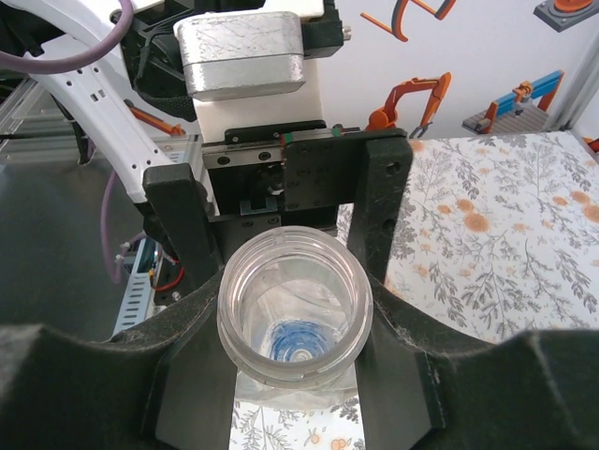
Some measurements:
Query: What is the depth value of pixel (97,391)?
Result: Approximately 1.8 in.
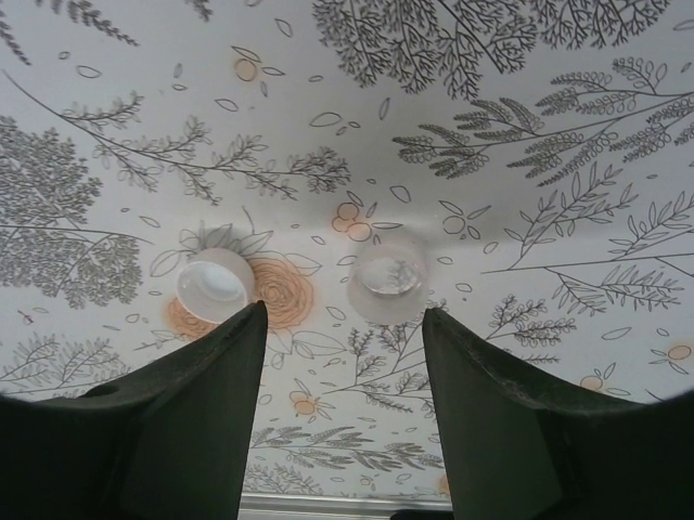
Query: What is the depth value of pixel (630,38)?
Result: Approximately 5.1 in.
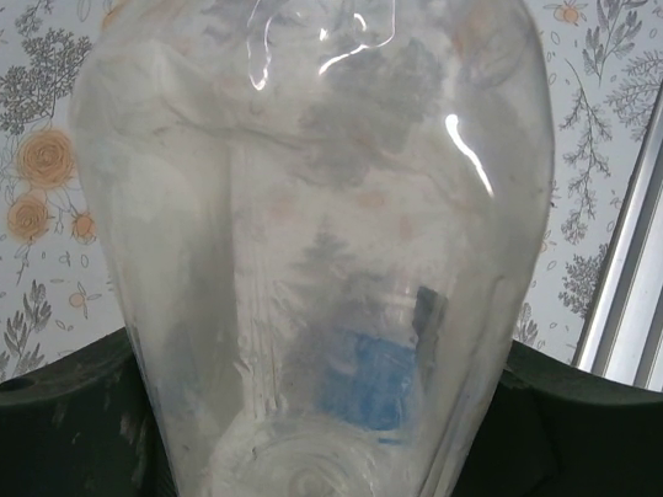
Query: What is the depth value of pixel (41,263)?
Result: Approximately 12.1 in.
